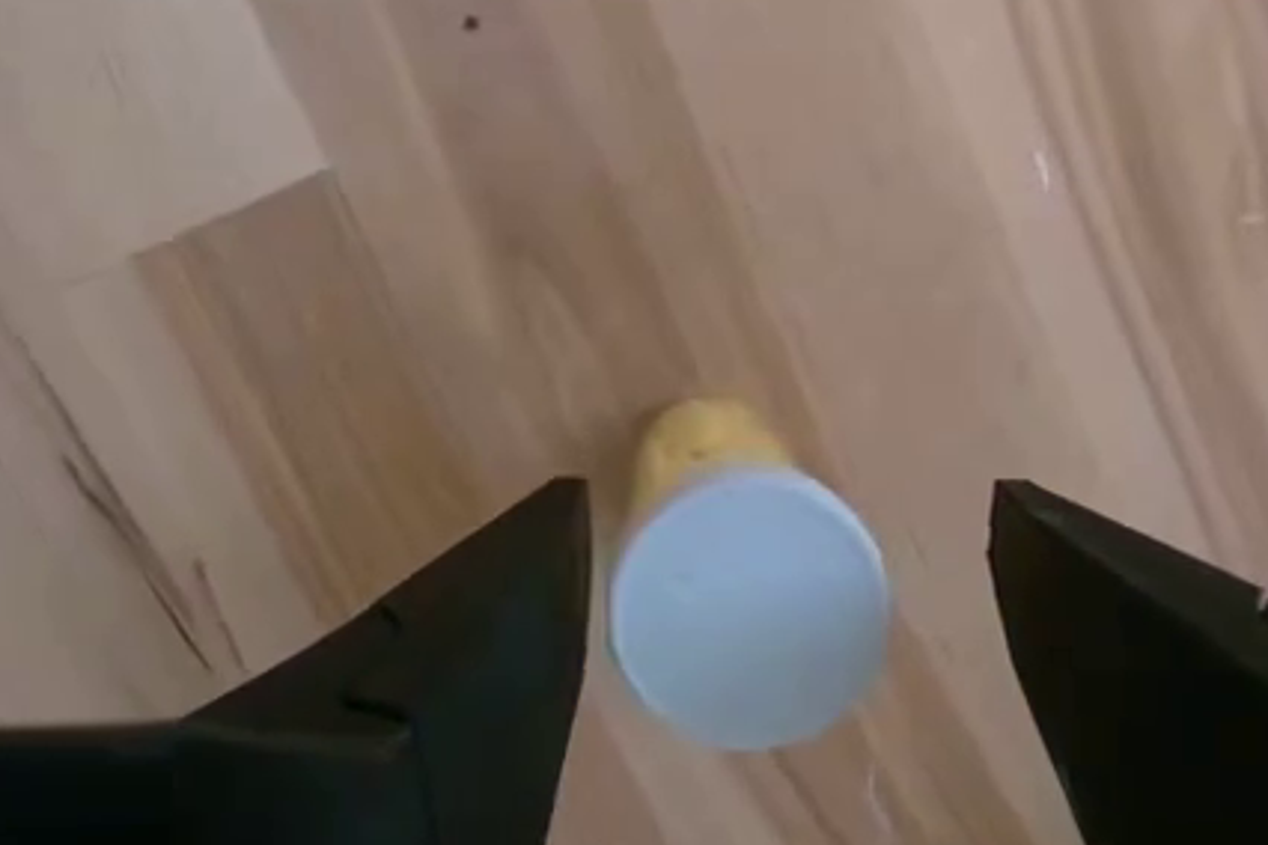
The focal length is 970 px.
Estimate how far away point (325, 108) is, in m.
0.14
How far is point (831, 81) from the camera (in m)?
0.14
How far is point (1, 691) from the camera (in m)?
0.15
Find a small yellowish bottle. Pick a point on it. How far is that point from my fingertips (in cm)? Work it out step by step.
Where the fingertips would meet: at (808, 514), depth ≈ 10.9 cm
Small yellowish bottle: at (742, 593), depth ≈ 8.9 cm
Forward = object depth - fingertip depth = 8.9 - 10.9 = -2.0 cm
Right of the fingertips ≈ -0.8 cm
Down from the fingertips ≈ 0.4 cm
Total distance = √(forward² + right² + down²) = √((-2.0)² + (-0.8)² + 0.4²) = 2.2 cm
